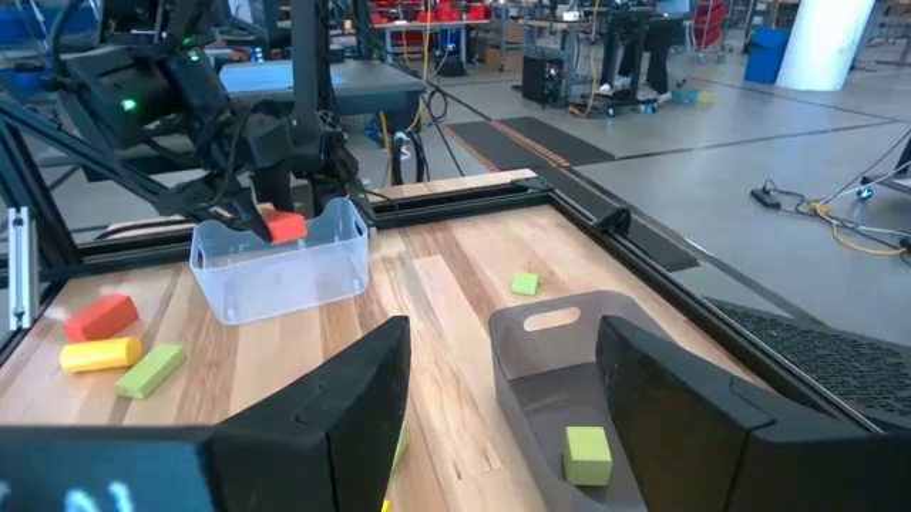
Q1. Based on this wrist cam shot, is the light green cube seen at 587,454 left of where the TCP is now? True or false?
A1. False.

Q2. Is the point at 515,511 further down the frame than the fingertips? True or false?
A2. True.

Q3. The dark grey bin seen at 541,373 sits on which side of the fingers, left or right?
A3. right

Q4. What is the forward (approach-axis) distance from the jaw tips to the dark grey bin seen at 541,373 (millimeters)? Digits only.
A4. 288

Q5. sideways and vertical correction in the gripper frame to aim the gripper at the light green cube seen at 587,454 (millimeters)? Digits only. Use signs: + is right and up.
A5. [81, -198]

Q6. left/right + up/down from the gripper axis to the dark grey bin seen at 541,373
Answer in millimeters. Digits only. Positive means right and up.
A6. [67, -209]

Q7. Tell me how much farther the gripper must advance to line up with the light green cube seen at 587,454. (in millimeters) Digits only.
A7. 169

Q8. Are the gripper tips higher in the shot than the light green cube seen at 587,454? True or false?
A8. True.

